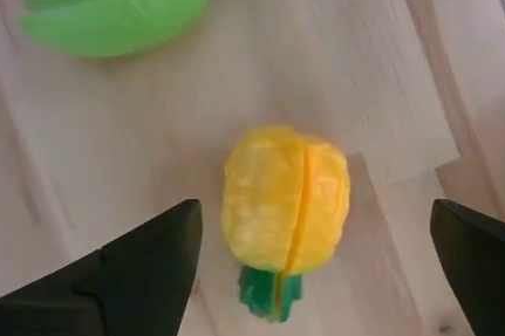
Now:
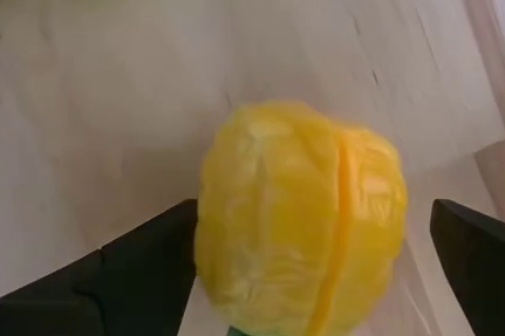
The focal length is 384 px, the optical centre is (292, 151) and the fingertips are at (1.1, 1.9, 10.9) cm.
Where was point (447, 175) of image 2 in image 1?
[418, 183]
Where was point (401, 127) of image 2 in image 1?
[384, 149]
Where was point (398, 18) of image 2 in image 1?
[382, 73]
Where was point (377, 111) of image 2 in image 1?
[367, 137]
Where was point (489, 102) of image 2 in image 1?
[446, 134]
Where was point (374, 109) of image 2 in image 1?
[364, 133]
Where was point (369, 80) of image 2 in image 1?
[360, 113]
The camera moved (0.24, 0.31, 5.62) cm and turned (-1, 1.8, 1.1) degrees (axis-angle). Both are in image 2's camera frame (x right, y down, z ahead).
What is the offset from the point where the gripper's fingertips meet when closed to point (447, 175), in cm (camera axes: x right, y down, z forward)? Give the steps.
Same point in image 1: (418, 183)
Lens distortion: small
With the camera's turn undone = (418, 183) rotated by (1, -1.8, -1.1) degrees = (405, 174)
Disparity in x = 405 - 447 = -42 px
Pixels from centre = 405 - 292 = 113 px
Depth = (focal length * move right - pixels from centre * move ahead) / disparity = (384 * 0.24 - 113 * 5.62) / (-42) = (92.16 - 635.06) / (-42) = -542.9 / (-42) = 12.9 cm
Right of the camera = (x - centre x) * depth / focal length = (447 - 292) * 12.9 / 384 = 5.2 cm
Down from the camera = (y - centre y) * depth / focal length = (175 - 151) * 12.9 / 384 = 0.8 cm
From the fingertips = (right, down, depth) - fingertips = (5.2, 0.8, 12.9) - (1.1, 1.9, 10.9) = (4.1, -1.1, 2.0) cm
Would the fingertips close on that exact spot? no
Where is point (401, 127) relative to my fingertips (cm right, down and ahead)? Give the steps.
Same point in image 1: (384, 149)
Lens distortion: small
With the camera's turn undone = (384, 149) rotated by (1, -1.8, -1.1) degrees = (371, 141)
Disparity in x = 371 - 401 = -30 px
Pixels from centre = 371 - 292 = 79 px
Depth = (focal length * move right - pixels from centre * move ahead) / disparity = (384 * 0.24 - 79 * 5.62) / (-30) = (92.16 - 443.98) / (-30) = -351.82 / (-30) = 11.7 cm
Right of the camera = (x - centre x) * depth / focal length = (401 - 292) * 11.7 / 384 = 3.3 cm
Down from the camera = (y - centre y) * depth / focal length = (127 - 151) * 11.7 / 384 = -0.7 cm
From the fingertips = (right, down, depth) - fingertips = (3.3, -0.7, 11.7) - (1.1, 1.9, 10.9) = (2.2, -2.6, 0.8) cm
Would the fingertips close on that exact spot? no
